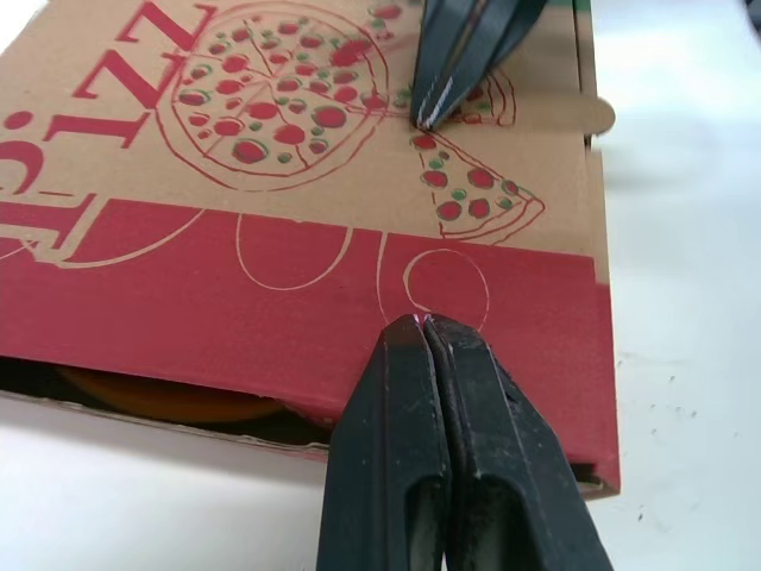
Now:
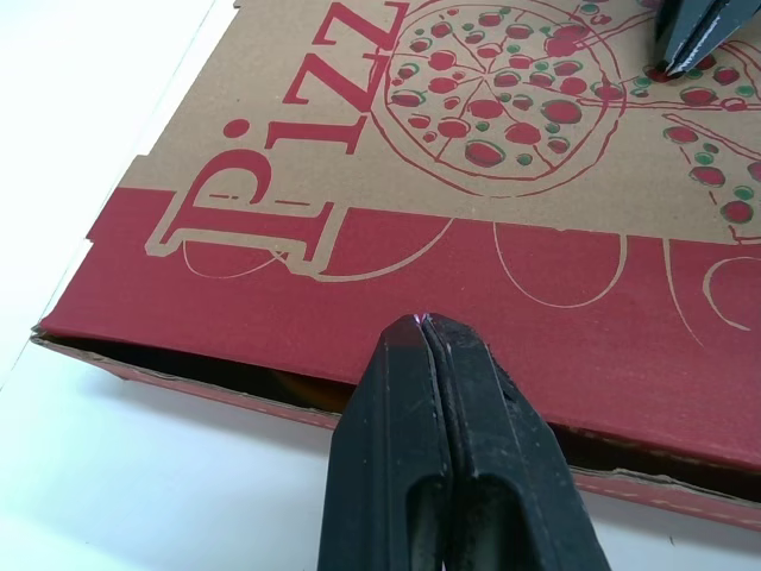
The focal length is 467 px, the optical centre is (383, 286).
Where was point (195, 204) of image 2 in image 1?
out of view
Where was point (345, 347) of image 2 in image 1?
[55, 333]
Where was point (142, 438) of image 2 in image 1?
out of view
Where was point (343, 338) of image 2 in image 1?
[55, 324]
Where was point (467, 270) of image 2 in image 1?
[193, 260]
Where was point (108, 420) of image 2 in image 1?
out of view
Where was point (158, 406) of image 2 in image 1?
out of view
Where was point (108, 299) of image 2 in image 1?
out of view
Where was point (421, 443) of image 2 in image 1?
on the gripper
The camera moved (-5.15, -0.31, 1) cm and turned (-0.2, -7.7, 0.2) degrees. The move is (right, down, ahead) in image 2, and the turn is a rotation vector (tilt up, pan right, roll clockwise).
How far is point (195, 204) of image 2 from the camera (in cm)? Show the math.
Same point in image 1: out of view, so can't triangulate
Depth: about 13.5 cm
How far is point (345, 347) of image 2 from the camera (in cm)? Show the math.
Same point in image 1: (55, 333)
Lens distortion: small
With the camera's turn undone = (55, 333) rotated by (0.2, 7.7, -0.2) degrees = (141, 329)
Shift in x = 141 - 345 = -204 px
Pixels from centre = 141 - 383 = -242 px
Depth = (focal length * move right - pixels from centre * move ahead) / shift = (467 * (-5.15) - (-242) * 1) / (-204) = (-2405.05 - (-242)) / (-204) = -2163.05 / (-204) = 10.6 cm
